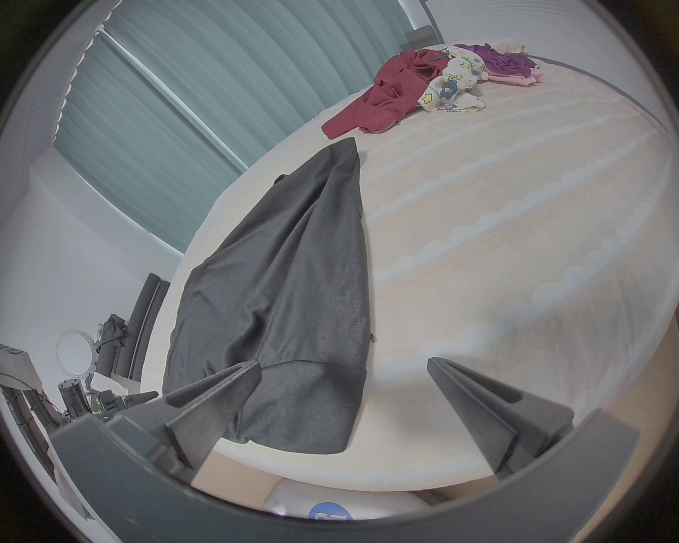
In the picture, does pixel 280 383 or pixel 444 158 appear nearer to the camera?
pixel 280 383

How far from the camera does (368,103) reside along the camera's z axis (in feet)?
1.062

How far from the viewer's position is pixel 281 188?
1.008ft

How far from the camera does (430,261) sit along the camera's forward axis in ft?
0.450

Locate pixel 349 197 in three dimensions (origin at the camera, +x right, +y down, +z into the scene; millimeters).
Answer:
(14, -97, 229)

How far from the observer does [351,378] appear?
0.117 meters

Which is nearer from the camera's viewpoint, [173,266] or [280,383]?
[280,383]

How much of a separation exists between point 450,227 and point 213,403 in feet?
0.624

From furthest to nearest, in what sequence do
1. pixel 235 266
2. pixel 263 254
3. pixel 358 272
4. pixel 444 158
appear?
pixel 235 266 → pixel 263 254 → pixel 444 158 → pixel 358 272

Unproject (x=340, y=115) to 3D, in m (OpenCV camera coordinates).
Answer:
(0.005, -0.390, 0.372)

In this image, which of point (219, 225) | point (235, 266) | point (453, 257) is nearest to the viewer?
point (453, 257)

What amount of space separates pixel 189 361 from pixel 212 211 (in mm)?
1129

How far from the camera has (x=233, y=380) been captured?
0.064 metres

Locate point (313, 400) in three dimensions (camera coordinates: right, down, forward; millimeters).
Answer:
(-19, 97, 121)

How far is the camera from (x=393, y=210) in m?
0.186

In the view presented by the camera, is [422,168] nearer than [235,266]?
Yes

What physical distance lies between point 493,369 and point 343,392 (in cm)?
9.8

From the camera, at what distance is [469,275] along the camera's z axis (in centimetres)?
11.5

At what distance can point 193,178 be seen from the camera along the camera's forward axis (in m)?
1.347

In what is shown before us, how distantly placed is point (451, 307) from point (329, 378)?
0.330ft

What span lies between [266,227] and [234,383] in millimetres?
297

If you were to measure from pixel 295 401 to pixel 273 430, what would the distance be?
3.9cm

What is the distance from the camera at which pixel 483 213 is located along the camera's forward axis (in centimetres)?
12.9
